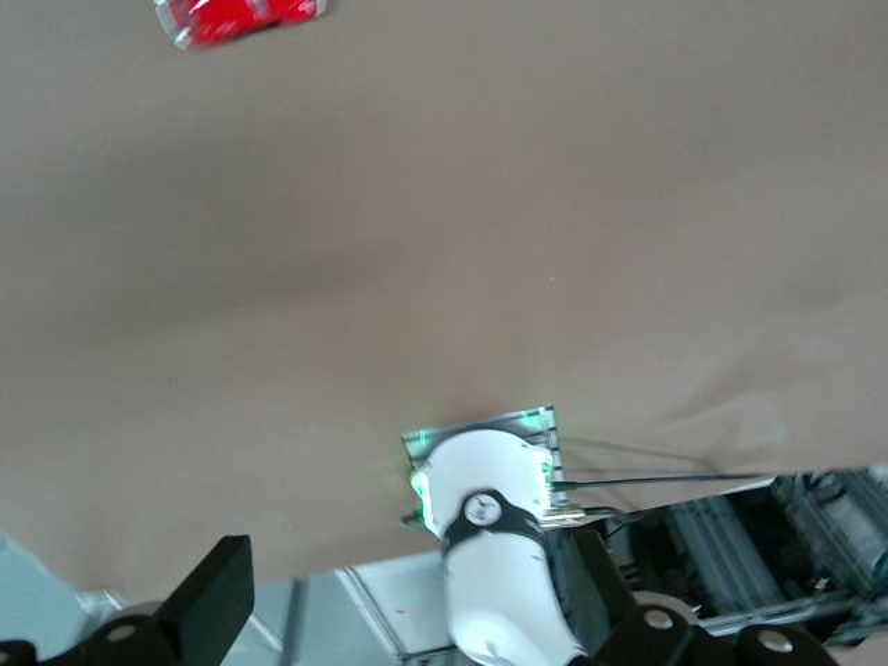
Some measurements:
pre-approach end effector alignment for the red beetle toy = 18.5 cm left and 28.2 cm up
TCP to the red beetle toy along tool axis = 26.7 cm
